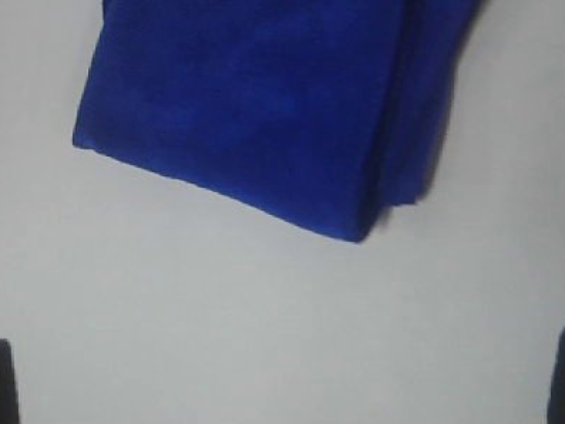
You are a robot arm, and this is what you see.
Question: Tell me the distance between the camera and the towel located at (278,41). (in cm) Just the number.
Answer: 32.1

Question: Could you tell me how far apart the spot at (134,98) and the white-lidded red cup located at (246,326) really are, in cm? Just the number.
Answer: white-lidded red cup not found

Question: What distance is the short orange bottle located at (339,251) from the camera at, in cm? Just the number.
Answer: no short orange bottle visible

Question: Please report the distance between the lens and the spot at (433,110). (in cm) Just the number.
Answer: 30.5

